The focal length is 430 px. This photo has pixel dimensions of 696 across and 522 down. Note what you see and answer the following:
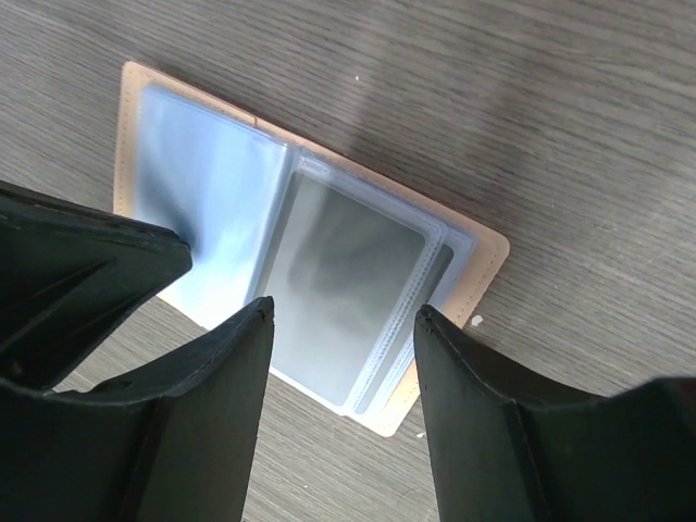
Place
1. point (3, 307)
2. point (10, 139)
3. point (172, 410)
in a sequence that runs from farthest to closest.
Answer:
point (10, 139) → point (3, 307) → point (172, 410)

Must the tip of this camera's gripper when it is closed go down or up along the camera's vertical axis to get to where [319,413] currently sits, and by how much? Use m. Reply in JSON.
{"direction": "down", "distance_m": 0.054}

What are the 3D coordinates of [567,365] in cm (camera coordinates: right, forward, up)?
(7.7, 15.0, -3.7)

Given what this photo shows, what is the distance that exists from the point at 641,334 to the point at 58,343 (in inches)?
7.70

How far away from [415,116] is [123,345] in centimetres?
20.0

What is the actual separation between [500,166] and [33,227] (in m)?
0.142

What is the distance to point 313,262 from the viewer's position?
0.166 meters

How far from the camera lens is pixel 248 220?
169mm

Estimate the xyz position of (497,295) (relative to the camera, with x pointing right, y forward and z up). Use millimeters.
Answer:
(52, 150, -12)

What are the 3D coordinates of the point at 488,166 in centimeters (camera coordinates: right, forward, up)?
(4.5, 13.7, 3.0)

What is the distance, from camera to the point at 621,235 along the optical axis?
13.0 cm

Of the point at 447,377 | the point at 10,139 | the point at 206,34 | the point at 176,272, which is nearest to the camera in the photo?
the point at 447,377

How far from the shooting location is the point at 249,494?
0.787 ft

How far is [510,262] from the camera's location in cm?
14.5

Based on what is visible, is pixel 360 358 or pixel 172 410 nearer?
pixel 172 410

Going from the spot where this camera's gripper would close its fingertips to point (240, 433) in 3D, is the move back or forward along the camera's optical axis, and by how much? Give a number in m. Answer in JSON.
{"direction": "back", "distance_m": 0.042}

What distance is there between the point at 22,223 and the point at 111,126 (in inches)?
3.40

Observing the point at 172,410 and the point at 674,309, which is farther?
the point at 674,309

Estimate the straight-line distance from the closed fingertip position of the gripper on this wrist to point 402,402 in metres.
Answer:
0.055

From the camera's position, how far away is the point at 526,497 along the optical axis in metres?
0.062

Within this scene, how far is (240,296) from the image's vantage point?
0.187 meters

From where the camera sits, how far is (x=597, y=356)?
5.69 inches

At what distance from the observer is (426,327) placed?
0.124m

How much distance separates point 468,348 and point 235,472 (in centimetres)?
6.3

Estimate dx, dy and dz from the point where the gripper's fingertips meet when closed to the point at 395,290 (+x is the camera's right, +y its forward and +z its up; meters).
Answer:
(0.020, 0.008, 0.007)

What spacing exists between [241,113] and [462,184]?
0.287 ft

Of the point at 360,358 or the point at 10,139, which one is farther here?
the point at 10,139
